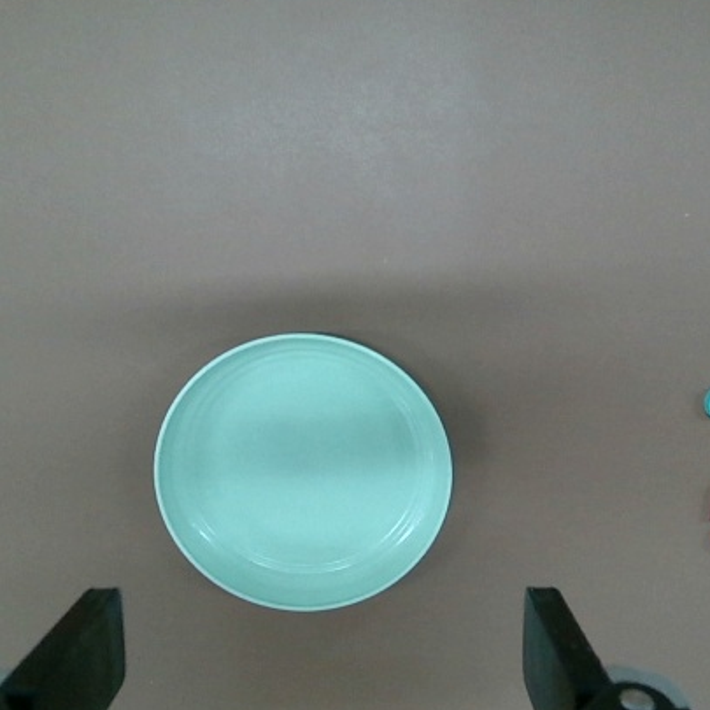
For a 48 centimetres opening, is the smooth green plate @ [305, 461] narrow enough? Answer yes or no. Yes
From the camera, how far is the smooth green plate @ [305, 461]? Approximately 0.470 metres
